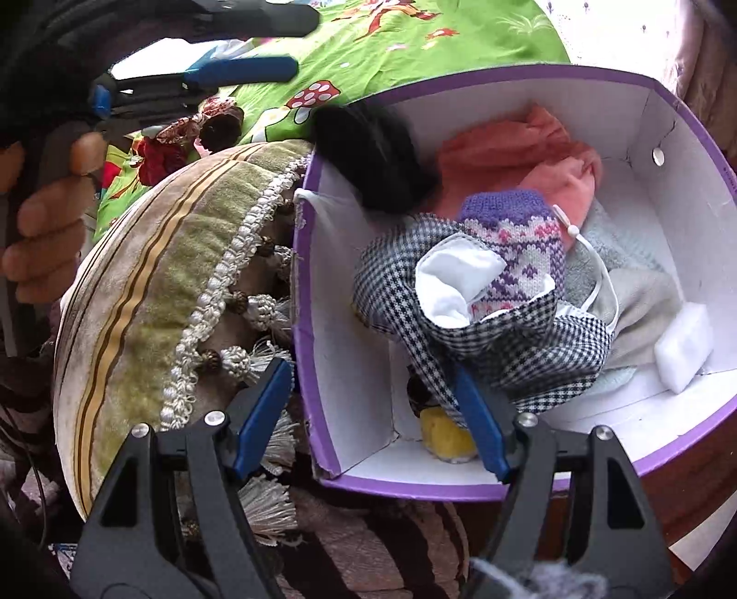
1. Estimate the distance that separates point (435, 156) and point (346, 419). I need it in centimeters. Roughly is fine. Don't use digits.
Twenty-two centimetres
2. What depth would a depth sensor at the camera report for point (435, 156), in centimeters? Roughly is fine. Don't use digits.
Twenty-three centimetres
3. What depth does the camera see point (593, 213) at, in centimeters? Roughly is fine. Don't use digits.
Seventeen centimetres
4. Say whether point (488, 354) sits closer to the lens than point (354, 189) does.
Yes
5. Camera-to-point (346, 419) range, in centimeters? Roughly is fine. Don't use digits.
Fourteen centimetres
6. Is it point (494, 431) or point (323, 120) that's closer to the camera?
Point (494, 431)
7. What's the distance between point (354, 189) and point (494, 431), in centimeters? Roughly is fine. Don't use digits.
Eighteen centimetres
